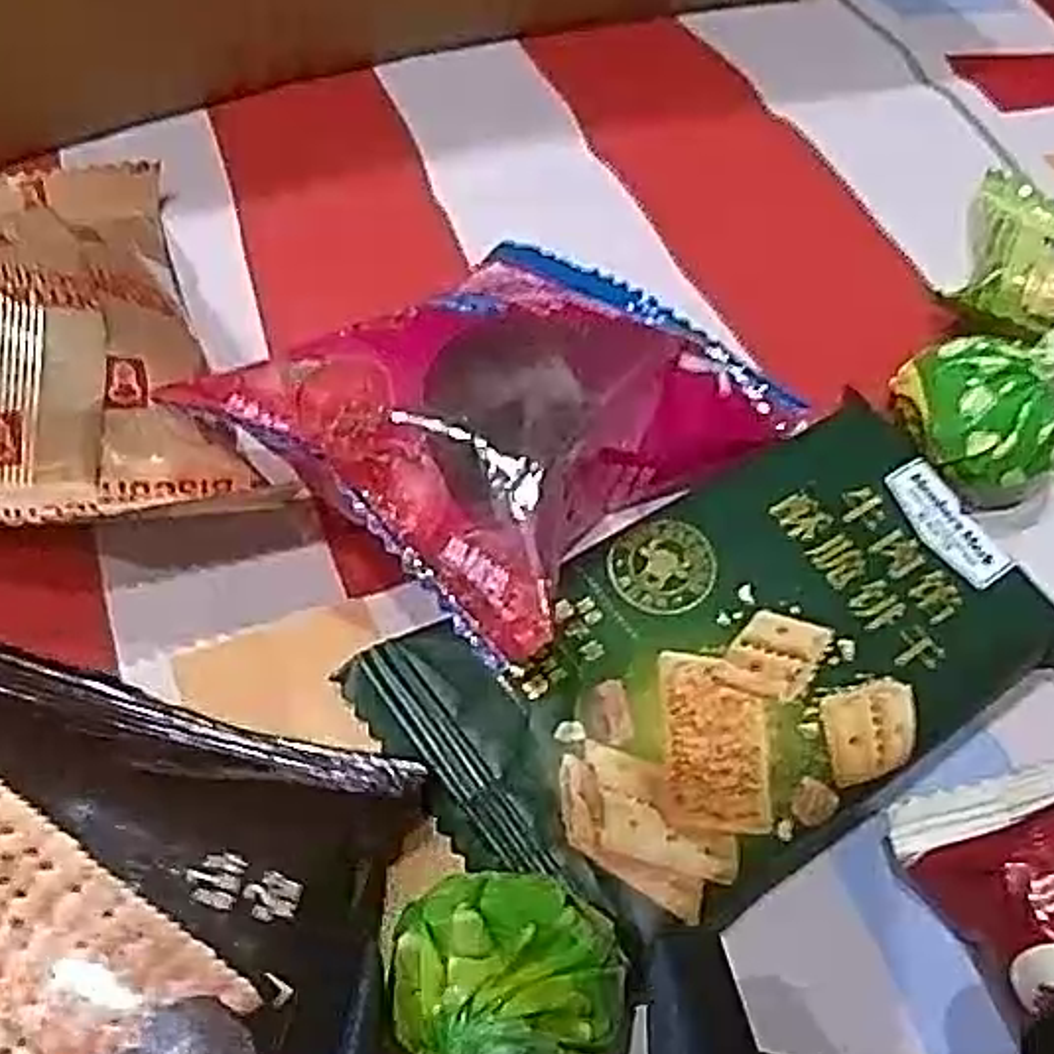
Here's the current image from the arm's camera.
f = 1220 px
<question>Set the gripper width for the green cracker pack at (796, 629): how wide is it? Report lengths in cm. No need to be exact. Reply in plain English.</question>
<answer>A gripper closing on the green cracker pack at (796, 629) needs an opening of about 5cm.</answer>
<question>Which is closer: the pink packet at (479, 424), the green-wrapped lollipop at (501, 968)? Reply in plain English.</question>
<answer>Looking at the pink packet at (479, 424) and the green-wrapped lollipop at (501, 968), the camera sits closer to the green-wrapped lollipop.</answer>
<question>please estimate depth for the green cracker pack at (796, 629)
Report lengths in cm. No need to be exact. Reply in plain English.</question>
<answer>Seen from the camera, the green cracker pack at (796, 629) lies at a depth of 15cm.</answer>
